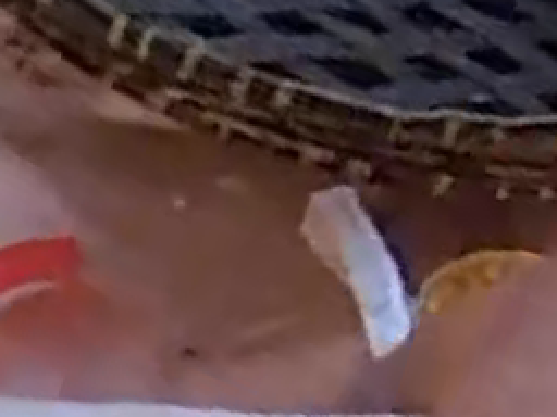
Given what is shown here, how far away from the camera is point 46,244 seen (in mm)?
561

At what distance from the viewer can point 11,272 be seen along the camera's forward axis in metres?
0.552

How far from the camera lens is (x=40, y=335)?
1.804 ft

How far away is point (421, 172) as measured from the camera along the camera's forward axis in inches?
21.16

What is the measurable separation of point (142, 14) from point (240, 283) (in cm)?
11.5

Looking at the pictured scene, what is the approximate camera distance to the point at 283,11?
1.843 feet

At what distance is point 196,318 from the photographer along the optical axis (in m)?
0.564

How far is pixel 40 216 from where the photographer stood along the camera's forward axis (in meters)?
0.588

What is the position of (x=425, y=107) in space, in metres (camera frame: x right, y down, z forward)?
(0.048, -0.033, 0.511)

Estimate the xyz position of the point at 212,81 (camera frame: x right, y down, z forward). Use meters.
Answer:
(-0.022, -0.042, 0.499)

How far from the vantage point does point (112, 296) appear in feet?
1.850

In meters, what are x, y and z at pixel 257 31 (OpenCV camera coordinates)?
(-0.008, -0.063, 0.538)

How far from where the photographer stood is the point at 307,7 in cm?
57.2

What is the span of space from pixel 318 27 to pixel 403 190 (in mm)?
68
